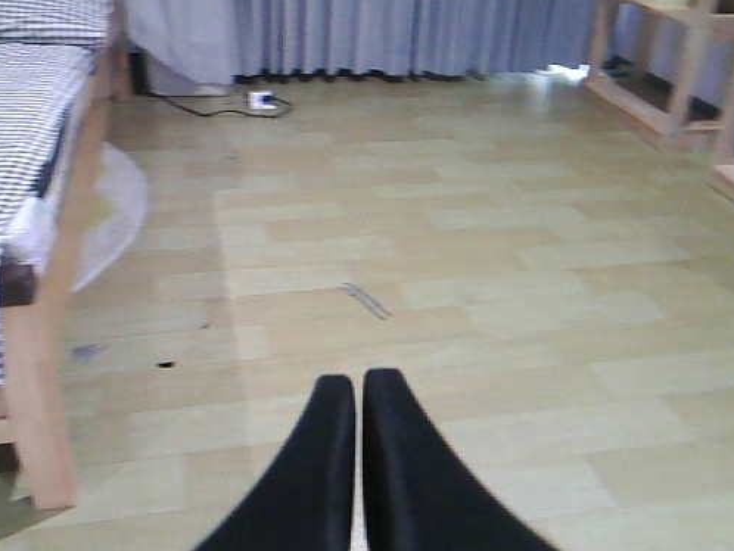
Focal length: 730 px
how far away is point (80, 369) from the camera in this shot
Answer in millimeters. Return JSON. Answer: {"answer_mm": 1515}
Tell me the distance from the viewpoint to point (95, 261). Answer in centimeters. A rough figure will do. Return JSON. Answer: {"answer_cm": 186}
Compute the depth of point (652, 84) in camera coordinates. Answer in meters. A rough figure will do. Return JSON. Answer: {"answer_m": 3.21}
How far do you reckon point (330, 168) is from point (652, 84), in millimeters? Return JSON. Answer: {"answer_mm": 1633}
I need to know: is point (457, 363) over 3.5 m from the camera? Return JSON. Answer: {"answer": false}
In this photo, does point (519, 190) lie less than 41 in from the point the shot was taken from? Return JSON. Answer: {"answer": false}
